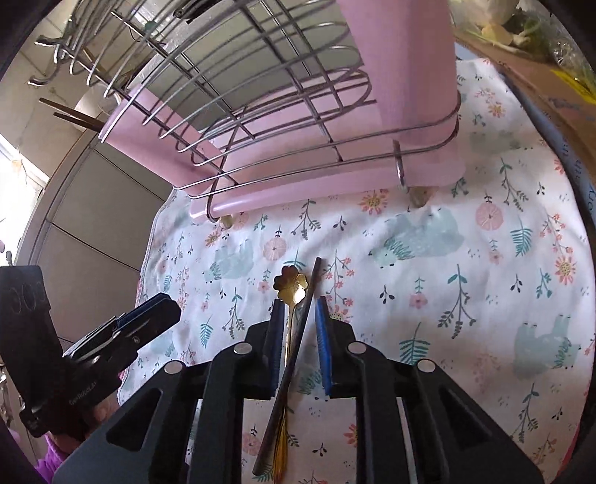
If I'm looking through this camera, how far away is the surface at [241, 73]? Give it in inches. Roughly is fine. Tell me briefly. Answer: The depth is 29 inches.
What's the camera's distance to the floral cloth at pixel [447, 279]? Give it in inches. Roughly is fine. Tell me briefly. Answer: Roughly 5 inches.
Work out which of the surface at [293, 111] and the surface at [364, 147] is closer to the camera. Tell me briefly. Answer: The surface at [364, 147] is closer to the camera.
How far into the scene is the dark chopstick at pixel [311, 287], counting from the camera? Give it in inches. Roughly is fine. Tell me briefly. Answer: Looks like 6 inches.
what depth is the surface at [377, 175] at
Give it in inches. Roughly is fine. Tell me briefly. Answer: Roughly 6 inches from the viewpoint.
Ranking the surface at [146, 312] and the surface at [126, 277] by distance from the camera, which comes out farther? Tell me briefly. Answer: I'd go with the surface at [126, 277].
